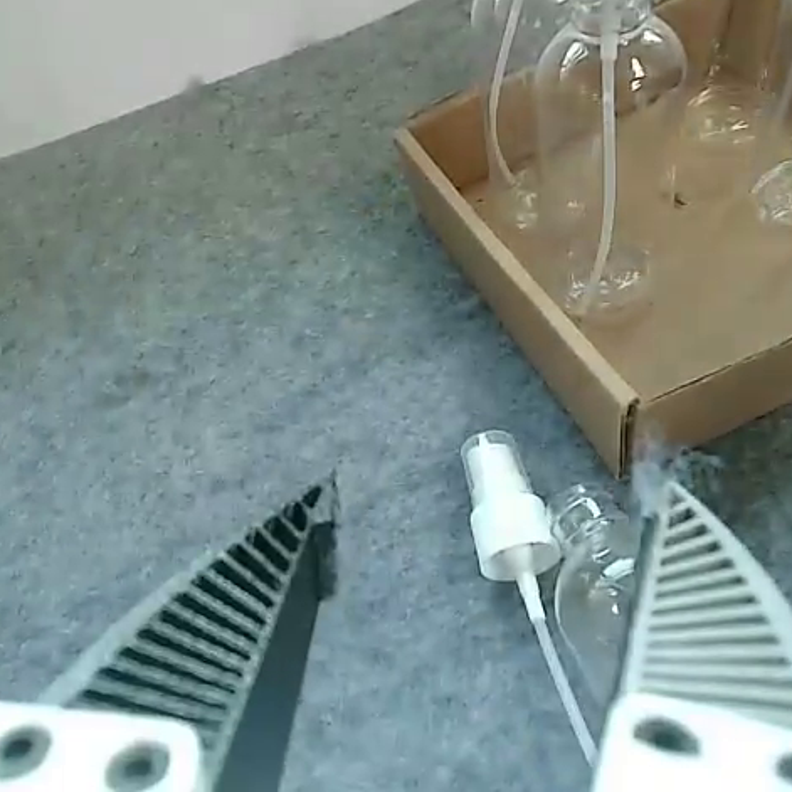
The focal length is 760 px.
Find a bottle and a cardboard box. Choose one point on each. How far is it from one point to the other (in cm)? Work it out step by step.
Bottle: pixel (599, 538), depth ≈ 22.2 cm
Cardboard box: pixel (764, 313), depth ≈ 25.0 cm
Gap in the image plane ≈ 9.3 cm
Depth gap = 25.0 − 22.2 = 2.8 cm
Distance = √(gap in the image plane² + depth gap²) = √(9.3² + 2.8²) = 9.7 cm
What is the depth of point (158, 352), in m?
0.312
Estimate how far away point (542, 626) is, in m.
0.202
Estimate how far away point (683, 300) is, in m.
0.261
